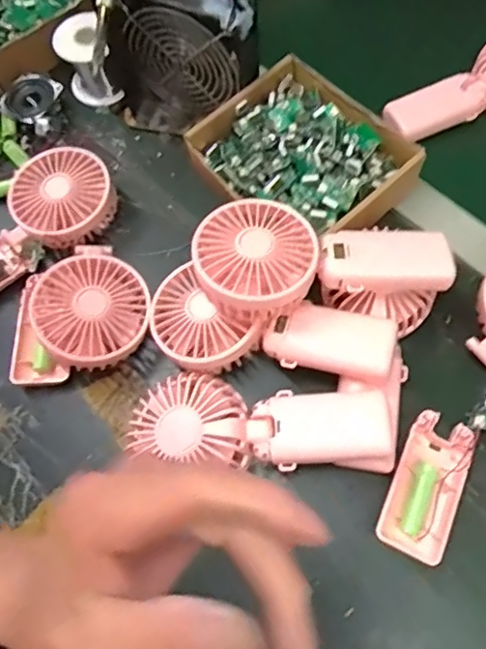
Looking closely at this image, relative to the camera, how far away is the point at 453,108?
0.503 m

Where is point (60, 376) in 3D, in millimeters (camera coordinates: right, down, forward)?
(-145, 40, 456)

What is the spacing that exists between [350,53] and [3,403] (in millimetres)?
723

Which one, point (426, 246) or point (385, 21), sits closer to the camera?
point (426, 246)

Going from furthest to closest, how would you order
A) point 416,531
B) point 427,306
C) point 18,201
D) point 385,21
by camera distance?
point 385,21, point 18,201, point 427,306, point 416,531

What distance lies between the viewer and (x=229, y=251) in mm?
386

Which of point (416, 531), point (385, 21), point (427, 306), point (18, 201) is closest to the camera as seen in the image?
point (416, 531)

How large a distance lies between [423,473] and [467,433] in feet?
0.145

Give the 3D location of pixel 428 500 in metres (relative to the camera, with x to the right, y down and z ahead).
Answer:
(0.129, 0.121, 0.398)

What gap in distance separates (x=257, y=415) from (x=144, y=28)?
1.124ft

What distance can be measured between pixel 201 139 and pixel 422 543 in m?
0.361

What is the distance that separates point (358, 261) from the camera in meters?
0.390

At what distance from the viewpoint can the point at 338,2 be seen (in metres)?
0.761

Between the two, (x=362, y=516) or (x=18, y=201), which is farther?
(x=18, y=201)

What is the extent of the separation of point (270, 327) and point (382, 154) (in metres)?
0.184

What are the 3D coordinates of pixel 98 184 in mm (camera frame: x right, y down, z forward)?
(-126, -122, 477)

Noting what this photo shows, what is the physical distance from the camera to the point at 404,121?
50.3cm

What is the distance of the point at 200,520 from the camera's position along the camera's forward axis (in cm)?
19.8

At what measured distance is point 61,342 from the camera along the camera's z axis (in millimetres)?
416

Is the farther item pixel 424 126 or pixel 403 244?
pixel 424 126

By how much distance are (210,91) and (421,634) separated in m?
0.460

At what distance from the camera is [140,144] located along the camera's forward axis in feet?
1.749

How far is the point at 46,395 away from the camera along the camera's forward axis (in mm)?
461
